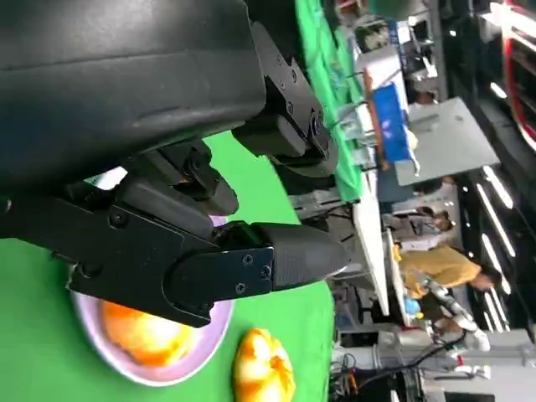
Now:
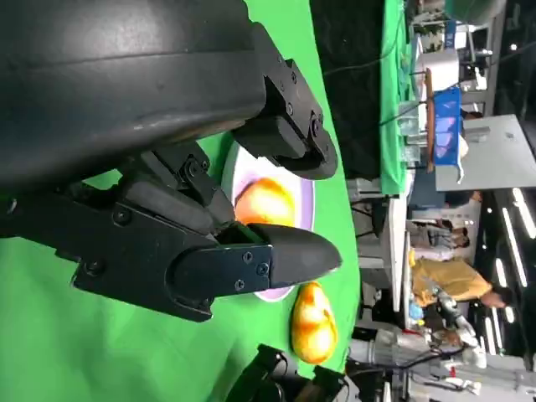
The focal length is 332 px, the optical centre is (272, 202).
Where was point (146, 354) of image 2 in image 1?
out of view
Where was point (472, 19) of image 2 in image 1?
[398, 15]
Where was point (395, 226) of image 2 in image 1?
[365, 231]
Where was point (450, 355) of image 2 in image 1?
[453, 344]
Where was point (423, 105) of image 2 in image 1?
[364, 106]
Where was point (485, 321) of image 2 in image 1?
[485, 297]
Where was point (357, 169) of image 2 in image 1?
[312, 182]
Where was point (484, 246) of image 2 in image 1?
[468, 224]
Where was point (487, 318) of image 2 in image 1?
[487, 294]
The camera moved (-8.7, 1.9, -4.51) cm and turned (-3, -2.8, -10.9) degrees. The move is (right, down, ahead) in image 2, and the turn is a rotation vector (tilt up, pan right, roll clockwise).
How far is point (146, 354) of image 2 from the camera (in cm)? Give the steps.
In image 1: out of view, so can't triangulate
Depth ≈ 20.8 cm
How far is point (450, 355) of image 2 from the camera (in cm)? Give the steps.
In image 1: (453, 344)
Lens distortion: small
With the camera's turn undone = (453, 344) rotated by (3, 2.8, 10.9) degrees = (441, 360)
Disparity in x = 441 − 450 = -9 px, too small to triangulate
Depth ≈ 236.6 cm
